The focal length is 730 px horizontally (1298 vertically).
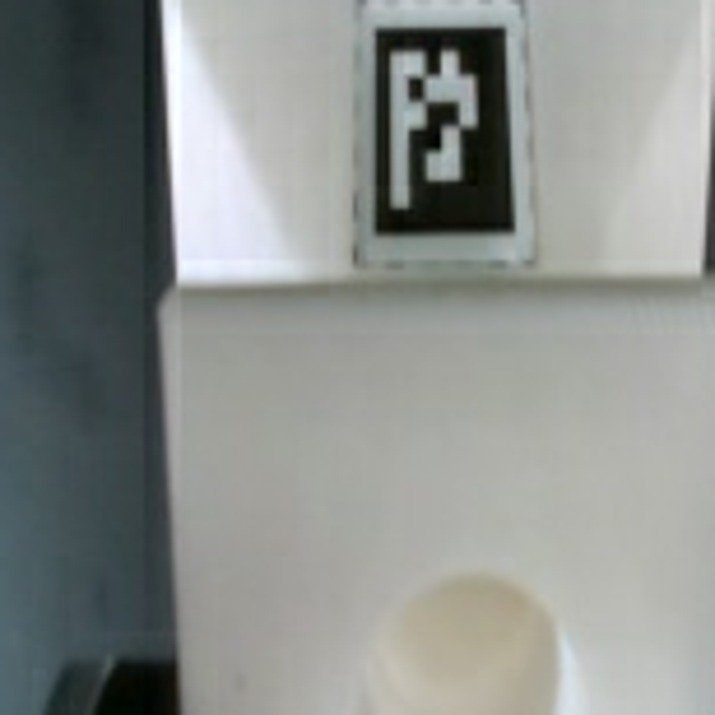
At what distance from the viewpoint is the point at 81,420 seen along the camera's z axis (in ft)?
0.47

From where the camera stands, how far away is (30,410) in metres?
0.14

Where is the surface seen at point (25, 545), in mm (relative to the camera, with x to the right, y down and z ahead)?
(-64, 20, 147)

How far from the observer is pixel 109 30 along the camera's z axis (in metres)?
0.13

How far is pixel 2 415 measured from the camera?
0.14 metres

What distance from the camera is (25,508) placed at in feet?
0.48

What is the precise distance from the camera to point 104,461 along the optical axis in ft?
0.47

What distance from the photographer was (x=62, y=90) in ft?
0.43

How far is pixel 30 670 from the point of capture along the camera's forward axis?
152mm

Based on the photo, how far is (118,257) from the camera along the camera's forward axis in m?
0.14

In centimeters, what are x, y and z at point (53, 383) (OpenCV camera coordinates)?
(-5.6, 0.3, 14.2)
